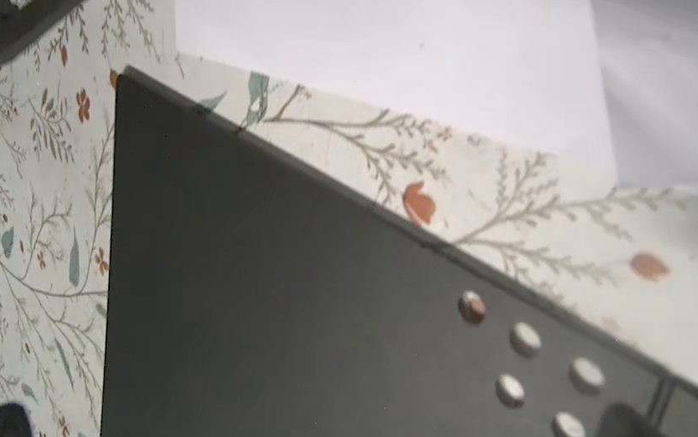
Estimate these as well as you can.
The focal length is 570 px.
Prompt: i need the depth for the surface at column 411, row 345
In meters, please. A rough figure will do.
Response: 0.18 m

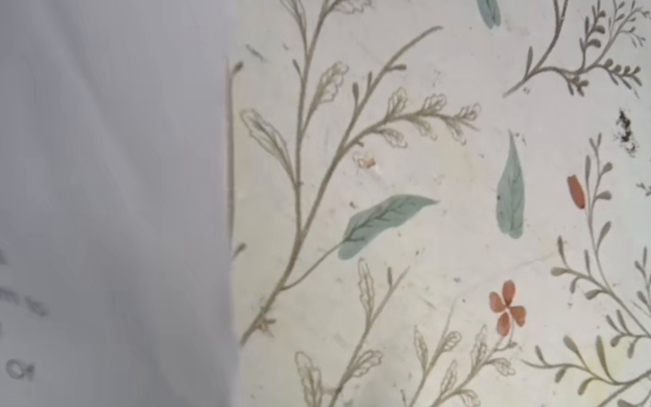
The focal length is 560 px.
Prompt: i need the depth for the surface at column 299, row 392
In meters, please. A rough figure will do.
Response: 0.12 m

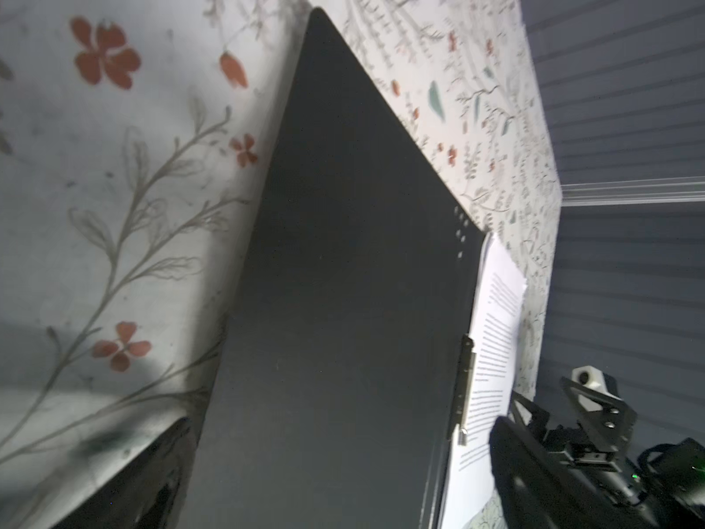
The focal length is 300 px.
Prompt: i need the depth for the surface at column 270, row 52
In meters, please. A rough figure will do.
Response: 0.12 m

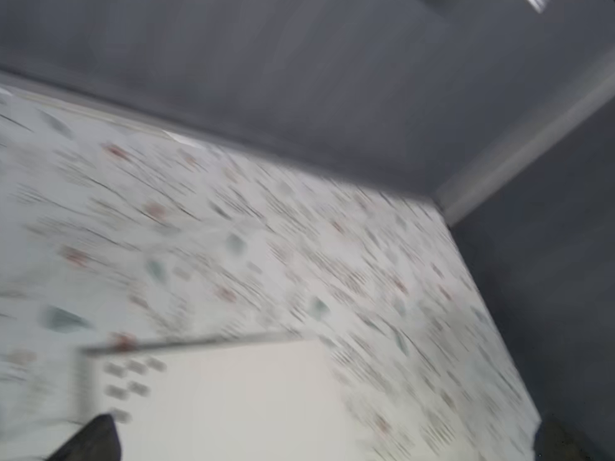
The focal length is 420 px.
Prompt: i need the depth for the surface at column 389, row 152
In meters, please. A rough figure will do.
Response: 0.71 m

